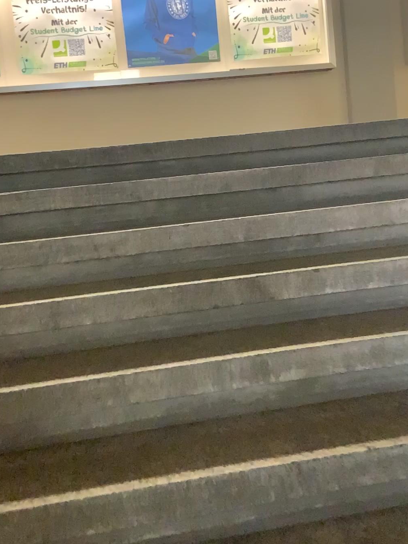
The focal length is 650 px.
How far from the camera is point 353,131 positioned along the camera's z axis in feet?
9.22

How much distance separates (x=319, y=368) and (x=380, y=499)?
364 mm

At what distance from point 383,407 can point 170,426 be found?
0.55 metres

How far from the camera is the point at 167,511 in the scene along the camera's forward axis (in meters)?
1.41

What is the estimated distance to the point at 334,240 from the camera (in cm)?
226

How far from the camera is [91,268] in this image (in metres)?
2.14

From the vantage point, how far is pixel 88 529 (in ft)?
4.56

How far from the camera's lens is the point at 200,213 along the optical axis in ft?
7.88

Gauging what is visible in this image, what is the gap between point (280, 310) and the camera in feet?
6.55

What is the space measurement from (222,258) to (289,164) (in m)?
0.66

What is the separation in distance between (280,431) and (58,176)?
1.53 meters

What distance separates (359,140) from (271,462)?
1738 mm

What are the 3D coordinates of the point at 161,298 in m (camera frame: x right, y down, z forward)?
(-0.13, 0.08, 1.94)

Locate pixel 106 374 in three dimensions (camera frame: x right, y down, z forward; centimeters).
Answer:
(-24, 26, 164)

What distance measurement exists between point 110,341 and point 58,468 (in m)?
0.50

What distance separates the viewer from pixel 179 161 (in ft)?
8.87

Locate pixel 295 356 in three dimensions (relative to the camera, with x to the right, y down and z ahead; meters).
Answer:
(0.24, 0.22, 1.72)

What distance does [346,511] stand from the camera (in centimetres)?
148
